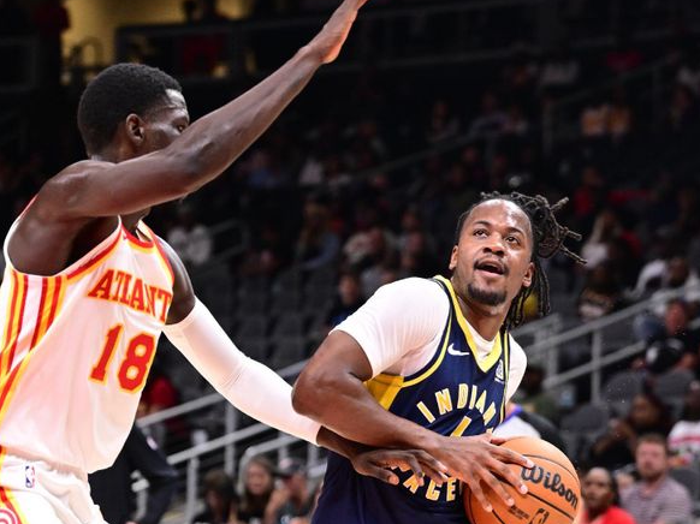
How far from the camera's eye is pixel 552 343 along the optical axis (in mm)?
12764

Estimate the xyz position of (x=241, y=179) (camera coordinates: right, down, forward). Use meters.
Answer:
(-1.30, -0.98, 19.23)

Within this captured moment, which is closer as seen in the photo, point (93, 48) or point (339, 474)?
point (339, 474)

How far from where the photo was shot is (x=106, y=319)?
4.09 metres

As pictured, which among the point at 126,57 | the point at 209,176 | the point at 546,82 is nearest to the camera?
the point at 209,176

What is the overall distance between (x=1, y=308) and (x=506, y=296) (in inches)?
52.2

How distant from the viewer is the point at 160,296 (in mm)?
4298

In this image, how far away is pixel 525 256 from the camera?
4386 millimetres

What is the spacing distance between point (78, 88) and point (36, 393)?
1764cm

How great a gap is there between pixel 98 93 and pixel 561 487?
158 centimetres

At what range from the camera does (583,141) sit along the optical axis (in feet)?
55.5

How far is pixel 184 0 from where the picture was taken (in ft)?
74.4

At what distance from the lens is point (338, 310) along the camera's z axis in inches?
566

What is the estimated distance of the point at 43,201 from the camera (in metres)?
3.95

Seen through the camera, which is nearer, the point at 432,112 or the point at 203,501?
the point at 203,501

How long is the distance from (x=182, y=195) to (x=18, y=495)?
90 centimetres

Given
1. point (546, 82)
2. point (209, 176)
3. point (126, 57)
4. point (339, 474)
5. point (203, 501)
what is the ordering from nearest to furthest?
point (209, 176) < point (339, 474) < point (203, 501) < point (546, 82) < point (126, 57)

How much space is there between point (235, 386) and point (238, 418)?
9130mm

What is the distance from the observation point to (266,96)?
12.1ft

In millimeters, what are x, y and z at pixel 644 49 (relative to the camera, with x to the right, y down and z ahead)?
(3264, -2355, 17923)

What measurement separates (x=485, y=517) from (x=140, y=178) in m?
1.30

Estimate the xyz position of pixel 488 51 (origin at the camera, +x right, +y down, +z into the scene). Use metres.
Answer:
(1.68, -2.55, 19.51)

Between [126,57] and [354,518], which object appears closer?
[354,518]
